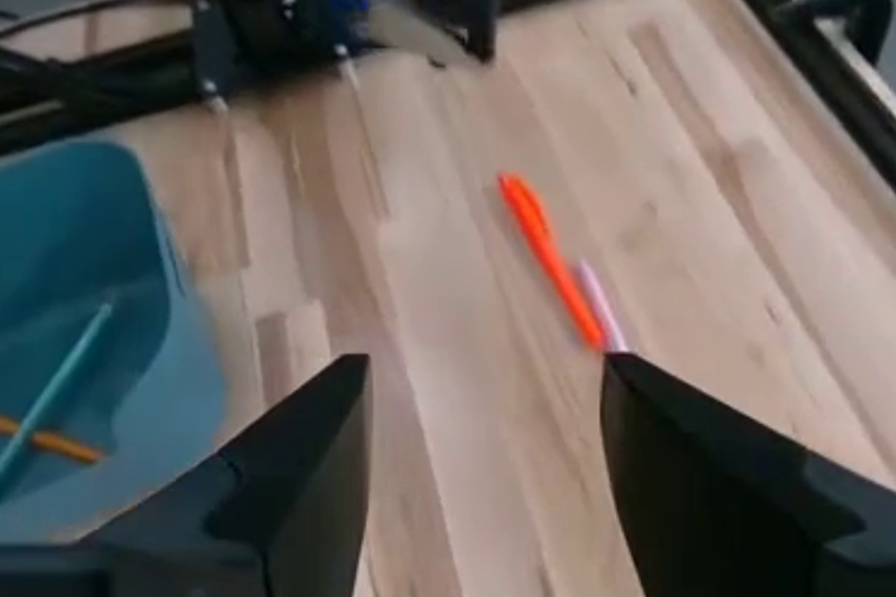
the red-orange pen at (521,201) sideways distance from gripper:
right by 2.2 inches
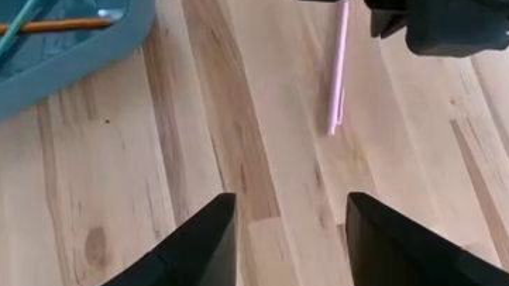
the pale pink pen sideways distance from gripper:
right by 2.7 inches
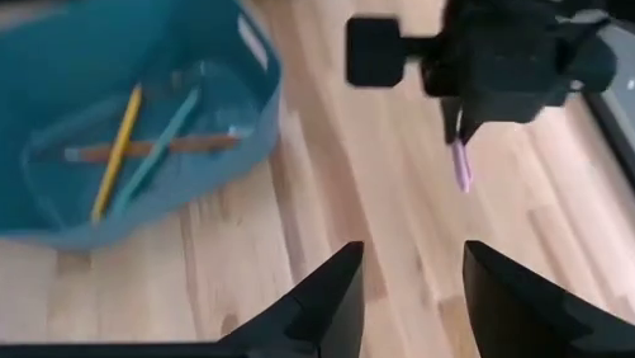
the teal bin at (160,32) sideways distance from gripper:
left by 9.2 inches
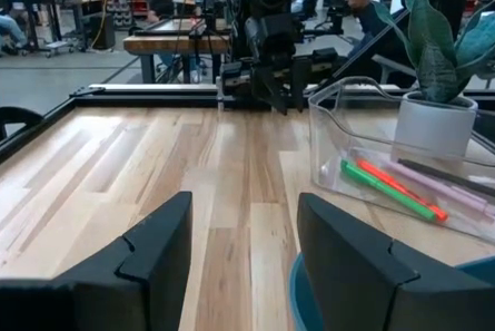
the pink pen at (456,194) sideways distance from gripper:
right by 10.6 inches
